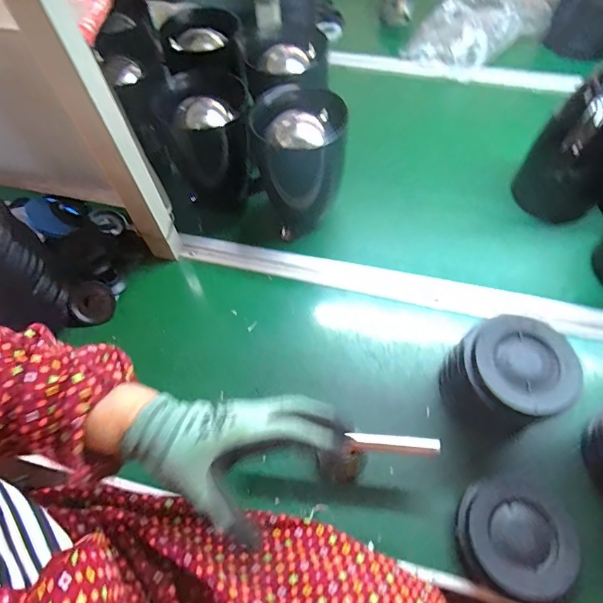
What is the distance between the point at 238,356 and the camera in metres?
0.582

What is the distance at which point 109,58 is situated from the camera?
0.631 meters

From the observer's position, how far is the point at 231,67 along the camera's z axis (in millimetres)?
639

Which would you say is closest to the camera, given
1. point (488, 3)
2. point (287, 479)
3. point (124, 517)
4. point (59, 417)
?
point (59, 417)

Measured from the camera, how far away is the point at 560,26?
2.903 ft

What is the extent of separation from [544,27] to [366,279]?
0.735 meters

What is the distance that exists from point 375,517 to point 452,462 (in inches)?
4.30

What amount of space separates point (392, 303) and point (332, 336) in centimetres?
10.2

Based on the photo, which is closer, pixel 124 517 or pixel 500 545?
pixel 124 517

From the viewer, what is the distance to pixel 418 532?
46.7 cm

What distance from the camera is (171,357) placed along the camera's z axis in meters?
0.583

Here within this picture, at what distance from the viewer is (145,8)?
0.729 metres

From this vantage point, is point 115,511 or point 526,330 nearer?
point 115,511

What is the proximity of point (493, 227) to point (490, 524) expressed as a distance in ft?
1.514

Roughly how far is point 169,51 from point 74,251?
34.6cm

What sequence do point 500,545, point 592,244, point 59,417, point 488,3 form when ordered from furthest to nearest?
point 488,3
point 592,244
point 500,545
point 59,417

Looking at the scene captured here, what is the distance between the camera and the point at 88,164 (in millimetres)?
598

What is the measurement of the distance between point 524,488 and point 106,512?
431mm

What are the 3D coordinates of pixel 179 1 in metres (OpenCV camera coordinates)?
(-0.251, -0.620, 0.869)

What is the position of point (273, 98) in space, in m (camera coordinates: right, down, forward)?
(-0.038, -0.279, 0.580)

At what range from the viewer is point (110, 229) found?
680 millimetres

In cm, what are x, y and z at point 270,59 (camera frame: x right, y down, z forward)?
(-4.9, -37.6, 65.5)

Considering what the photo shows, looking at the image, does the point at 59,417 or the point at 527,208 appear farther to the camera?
the point at 527,208
